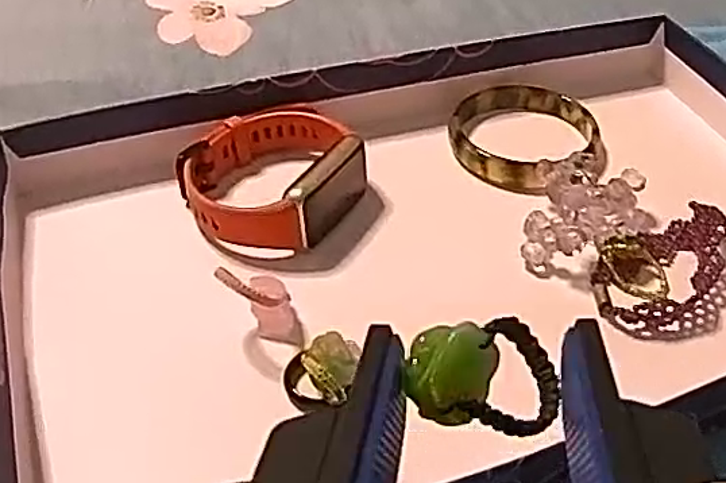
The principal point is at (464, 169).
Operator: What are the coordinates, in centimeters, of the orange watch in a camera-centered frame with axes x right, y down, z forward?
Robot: [-6.1, 2.9, 26.9]
